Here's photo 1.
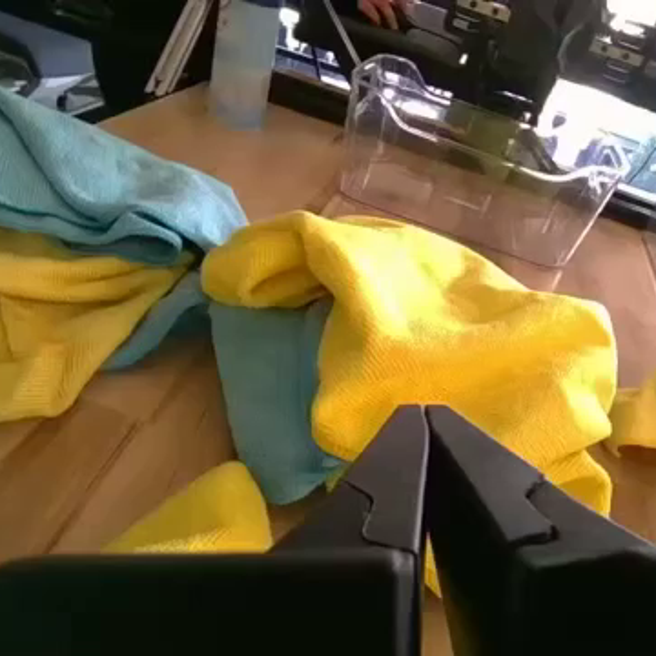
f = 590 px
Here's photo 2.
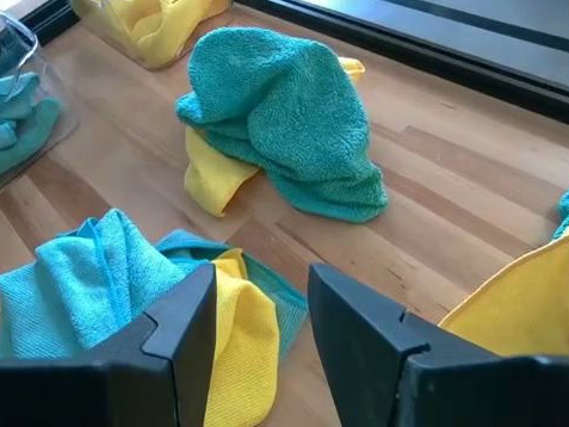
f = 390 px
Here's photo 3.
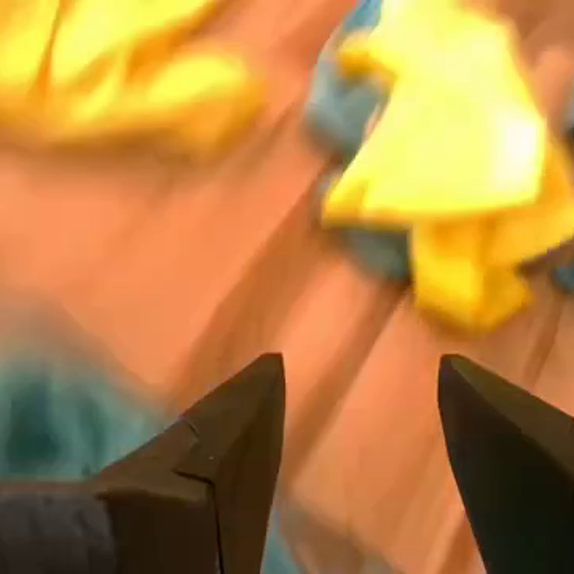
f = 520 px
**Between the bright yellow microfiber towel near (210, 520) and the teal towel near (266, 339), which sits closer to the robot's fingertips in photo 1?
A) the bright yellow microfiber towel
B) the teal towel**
A

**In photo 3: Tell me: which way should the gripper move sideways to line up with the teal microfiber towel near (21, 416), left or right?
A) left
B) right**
A

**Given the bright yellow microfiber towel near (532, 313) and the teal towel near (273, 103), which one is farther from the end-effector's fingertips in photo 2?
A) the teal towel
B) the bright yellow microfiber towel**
A

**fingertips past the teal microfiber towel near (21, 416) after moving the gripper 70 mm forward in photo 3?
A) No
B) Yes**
A

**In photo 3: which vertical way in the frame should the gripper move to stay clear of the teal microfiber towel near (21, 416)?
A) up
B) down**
A

